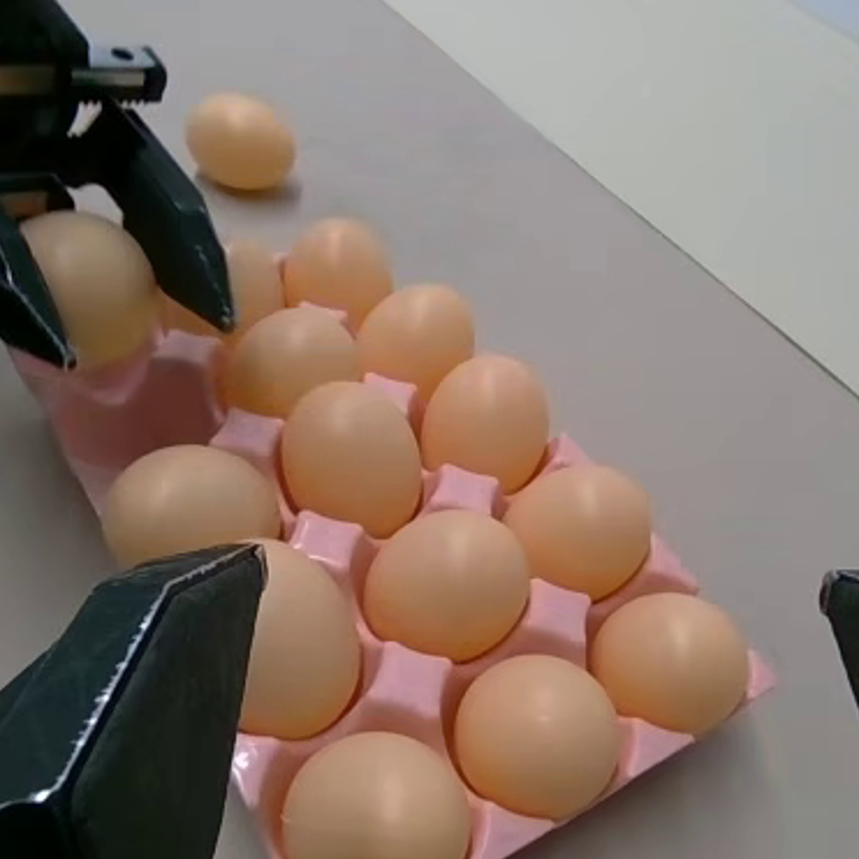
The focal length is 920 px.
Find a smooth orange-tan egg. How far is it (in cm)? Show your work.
Location: (373, 818)
Endpoints: (281, 823), (471, 823)
Size in pixels = 471 − 281 = 190 px
Physical size ≈ 4.2 cm
Distance = focal length × physical size ÷ size in pixels = 920 × 4.2 ÷ 190 = 20.3 cm
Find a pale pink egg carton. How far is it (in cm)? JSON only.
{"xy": [153, 401], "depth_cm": 28.0}
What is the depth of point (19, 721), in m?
0.062
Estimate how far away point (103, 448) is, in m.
0.272
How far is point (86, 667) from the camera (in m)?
0.066
